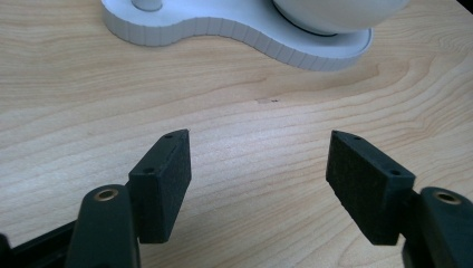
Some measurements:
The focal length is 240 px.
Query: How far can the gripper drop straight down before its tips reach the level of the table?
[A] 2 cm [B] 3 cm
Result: B
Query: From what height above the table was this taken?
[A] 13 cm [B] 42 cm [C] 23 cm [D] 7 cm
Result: A
